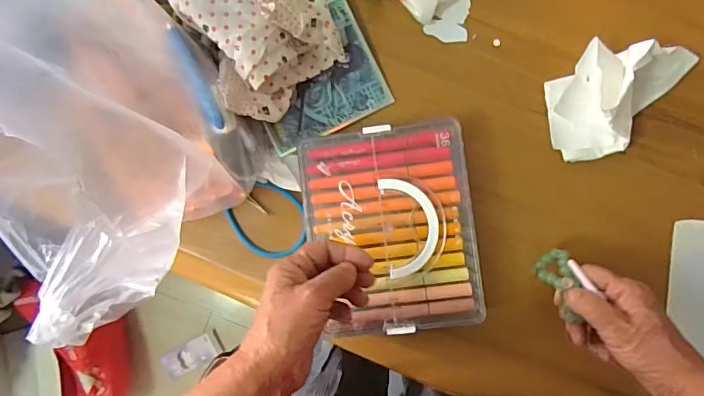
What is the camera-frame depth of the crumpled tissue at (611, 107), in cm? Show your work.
Edges: (658, 42), (562, 158)
Physical span across the view ≈ 14.9 cm
Apparent span = √((658 - 562)² + (158 - 42)²) = 151 px
Focal length ≈ 500 px
Depth = focal length × physical span / apparent span = 500 × 14.9 / 151 = 49.3 cm
